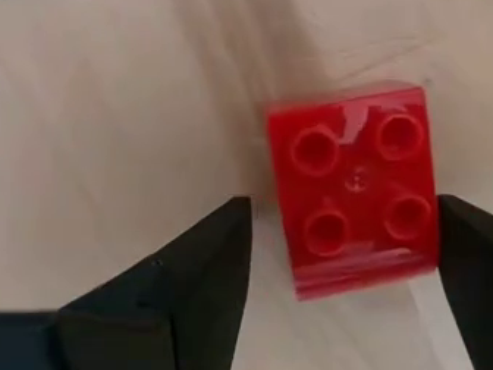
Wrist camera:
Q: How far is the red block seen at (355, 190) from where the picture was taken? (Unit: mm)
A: Around 95 mm
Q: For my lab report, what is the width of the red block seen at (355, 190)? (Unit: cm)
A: Around 3.2 cm
